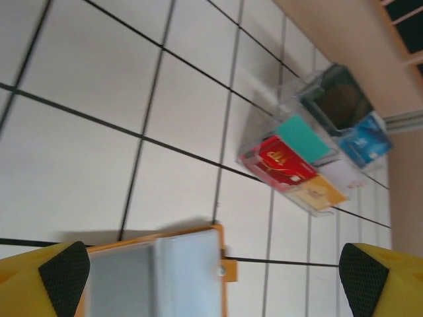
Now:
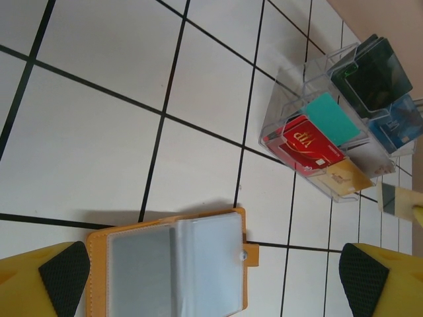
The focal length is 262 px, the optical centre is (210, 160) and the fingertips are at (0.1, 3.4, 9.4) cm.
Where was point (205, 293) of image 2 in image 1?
[184, 310]
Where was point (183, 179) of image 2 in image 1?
[162, 199]
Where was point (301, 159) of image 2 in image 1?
[277, 176]
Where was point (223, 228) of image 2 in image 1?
[201, 244]
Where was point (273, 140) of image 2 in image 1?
[249, 159]
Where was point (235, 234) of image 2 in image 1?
[213, 250]
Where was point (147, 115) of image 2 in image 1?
[125, 138]
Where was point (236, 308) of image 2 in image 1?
out of view
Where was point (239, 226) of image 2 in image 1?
[217, 242]
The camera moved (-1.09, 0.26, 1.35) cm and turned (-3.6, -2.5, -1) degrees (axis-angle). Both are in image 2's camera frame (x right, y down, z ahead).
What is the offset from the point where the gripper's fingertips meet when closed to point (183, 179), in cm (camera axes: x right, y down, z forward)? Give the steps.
In image 1: (162, 199)
Lens distortion: small
With the camera's turn undone = (162, 199) rotated by (3.6, 2.5, 1) degrees = (174, 181)
Disparity in x = 174 − 183 = -9 px, too small to triangulate
Depth ≈ 23.6 cm
Right of the camera = (x − centre x) × depth / focal length = (183 − 210) × 23.6 / 262 = -2.4 cm
Down from the camera = (y − centre y) × depth / focal length = (179 − 160) × 23.6 / 262 = 1.7 cm
From the fingertips = (right, down, depth) − fingertips = (-2.4, 1.7, 23.6) − (0.1, 3.4, 9.4) = (-2.5, -1.7, 14.2) cm
If I closed now, would that point be between the fingertips? no
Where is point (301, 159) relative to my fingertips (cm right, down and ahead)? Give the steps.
In image 1: (277, 176)
Lens distortion: small
With the camera's turn undone = (277, 176) rotated by (3.6, 2.5, 1) degrees = (289, 161)
Disparity in x = 289 − 301 = -12 px
Pixels from centre = 289 − 210 = 79 px
Depth = (focal length × move right − pixels from centre × move ahead) / disparity = (262 × (-1.09) − 79 × 1.35) / (-12) = (-285.58 − 106.65) / (-12) = -392.23 / (-12) = 32.7 cm
Right of the camera = (x − centre x) × depth / focal length = (301 − 210) × 32.7 / 262 = 11.4 cm
Down from the camera = (y − centre y) × depth / focal length = (159 − 160) × 32.7 / 262 = -0.1 cm
From the fingertips = (right, down, depth) − fingertips = (11.4, -0.1, 32.7) − (0.1, 3.4, 9.4) = (11.3, -3.5, 23.3) cm
If I closed now, would that point be between the fingertips? no
